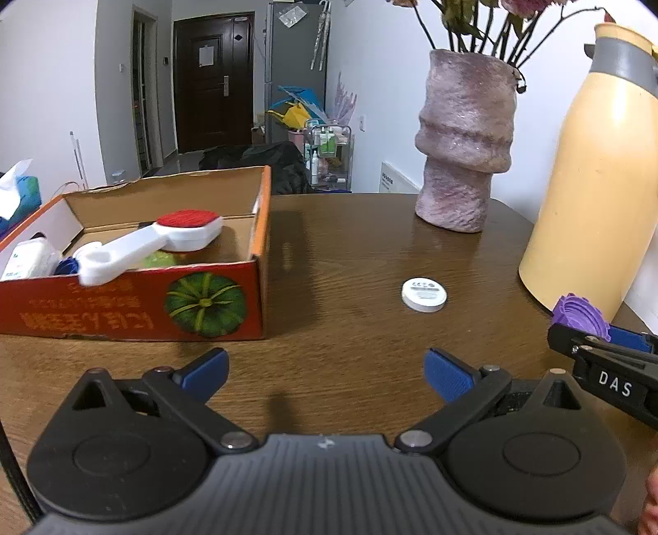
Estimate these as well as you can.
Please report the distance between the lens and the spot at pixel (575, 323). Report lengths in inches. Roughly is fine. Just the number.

7

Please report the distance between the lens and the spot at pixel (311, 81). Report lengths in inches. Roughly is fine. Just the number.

94

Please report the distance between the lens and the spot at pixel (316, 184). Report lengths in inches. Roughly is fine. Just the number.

74

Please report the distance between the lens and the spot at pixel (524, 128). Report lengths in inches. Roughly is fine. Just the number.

20

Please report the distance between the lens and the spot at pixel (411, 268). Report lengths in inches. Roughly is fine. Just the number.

12

